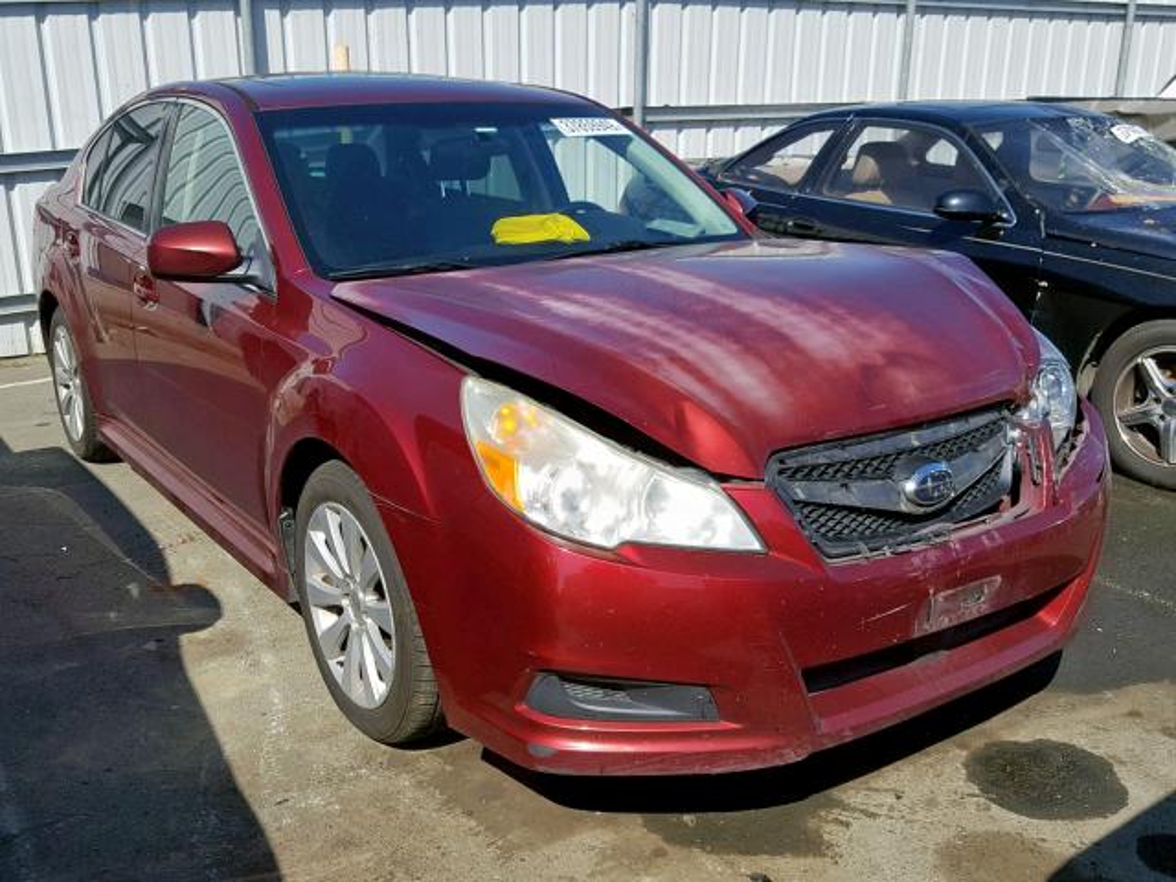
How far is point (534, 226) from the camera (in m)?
3.766
